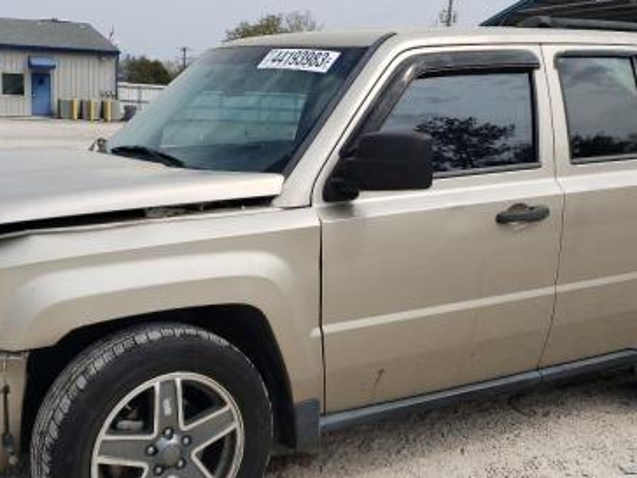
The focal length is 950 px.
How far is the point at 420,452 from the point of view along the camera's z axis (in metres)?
4.36

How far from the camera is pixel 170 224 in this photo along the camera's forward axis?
3229 mm

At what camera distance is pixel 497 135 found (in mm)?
4107

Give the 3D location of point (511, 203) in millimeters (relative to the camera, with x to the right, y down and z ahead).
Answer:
(801, -143, 4005)

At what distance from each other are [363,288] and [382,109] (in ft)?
2.30

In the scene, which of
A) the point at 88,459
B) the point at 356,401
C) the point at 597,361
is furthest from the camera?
the point at 597,361

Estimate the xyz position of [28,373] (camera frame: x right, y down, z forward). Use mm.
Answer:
(-988, 459, 3178)

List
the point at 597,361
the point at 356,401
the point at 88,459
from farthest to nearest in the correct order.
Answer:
1. the point at 597,361
2. the point at 356,401
3. the point at 88,459

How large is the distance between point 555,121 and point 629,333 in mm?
1159

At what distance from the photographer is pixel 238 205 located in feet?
11.2

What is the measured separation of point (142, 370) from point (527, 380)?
195cm

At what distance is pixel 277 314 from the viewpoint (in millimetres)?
3403

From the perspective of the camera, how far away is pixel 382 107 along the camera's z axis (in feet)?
12.3

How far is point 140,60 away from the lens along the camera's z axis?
66.1m

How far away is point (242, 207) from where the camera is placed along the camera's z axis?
3414 millimetres

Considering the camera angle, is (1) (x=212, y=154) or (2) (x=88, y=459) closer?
(2) (x=88, y=459)

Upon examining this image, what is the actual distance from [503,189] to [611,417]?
163cm

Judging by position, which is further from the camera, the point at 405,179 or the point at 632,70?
the point at 632,70

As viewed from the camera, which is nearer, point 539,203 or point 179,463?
point 179,463

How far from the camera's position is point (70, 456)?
2.99m

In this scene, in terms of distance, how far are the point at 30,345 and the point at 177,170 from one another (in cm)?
102

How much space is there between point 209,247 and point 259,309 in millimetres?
291

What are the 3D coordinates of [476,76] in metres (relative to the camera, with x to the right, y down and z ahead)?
(0.66, -0.68, 4.05)
